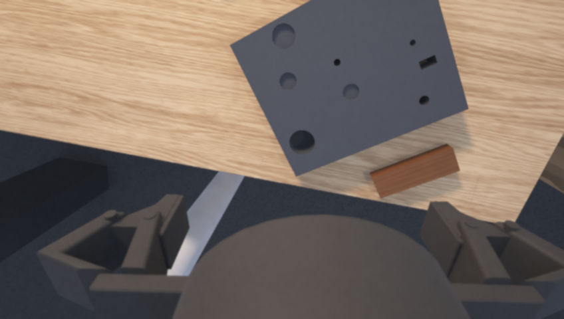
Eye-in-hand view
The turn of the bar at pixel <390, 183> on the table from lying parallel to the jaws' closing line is 27°.
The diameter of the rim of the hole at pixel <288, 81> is 0.8 inches.
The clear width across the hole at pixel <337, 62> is 0.3 inches.
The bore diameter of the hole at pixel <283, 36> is 1.0 inches.
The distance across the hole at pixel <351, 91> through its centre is 0.7 inches.
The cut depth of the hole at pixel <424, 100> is 0.8 inches.
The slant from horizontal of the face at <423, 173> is 0°.
